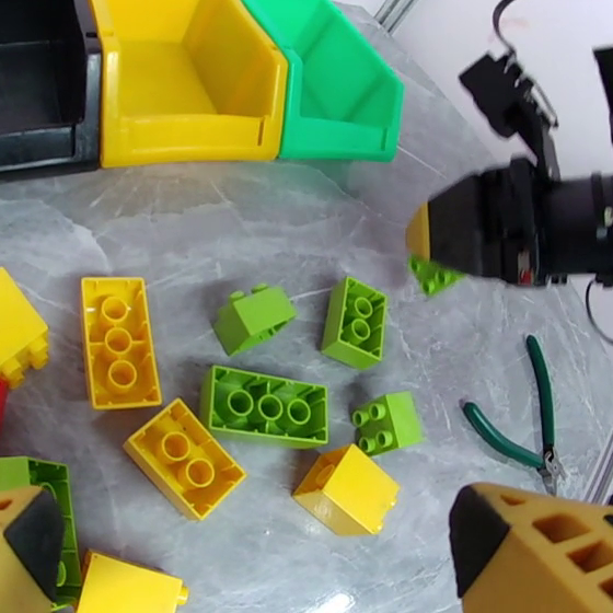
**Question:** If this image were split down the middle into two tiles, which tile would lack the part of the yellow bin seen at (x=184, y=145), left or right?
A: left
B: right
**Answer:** B

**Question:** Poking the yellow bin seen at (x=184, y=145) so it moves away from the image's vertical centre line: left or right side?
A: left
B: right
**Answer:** B

